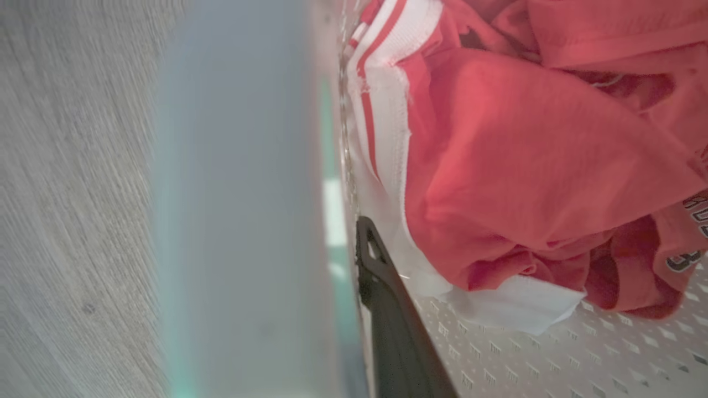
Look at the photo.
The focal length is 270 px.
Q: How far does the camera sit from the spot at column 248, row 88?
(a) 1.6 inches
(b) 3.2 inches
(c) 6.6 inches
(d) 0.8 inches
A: (c) 6.6 inches
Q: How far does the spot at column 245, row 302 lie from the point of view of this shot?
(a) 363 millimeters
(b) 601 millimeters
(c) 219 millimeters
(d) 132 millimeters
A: (c) 219 millimeters
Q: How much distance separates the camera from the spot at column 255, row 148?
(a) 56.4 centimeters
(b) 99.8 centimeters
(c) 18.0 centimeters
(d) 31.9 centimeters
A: (c) 18.0 centimeters
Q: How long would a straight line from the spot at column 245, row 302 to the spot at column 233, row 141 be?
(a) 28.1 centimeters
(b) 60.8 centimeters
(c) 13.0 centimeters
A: (c) 13.0 centimeters
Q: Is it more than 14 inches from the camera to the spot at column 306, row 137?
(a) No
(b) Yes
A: (a) No
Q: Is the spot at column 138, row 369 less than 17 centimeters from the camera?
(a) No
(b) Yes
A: (a) No
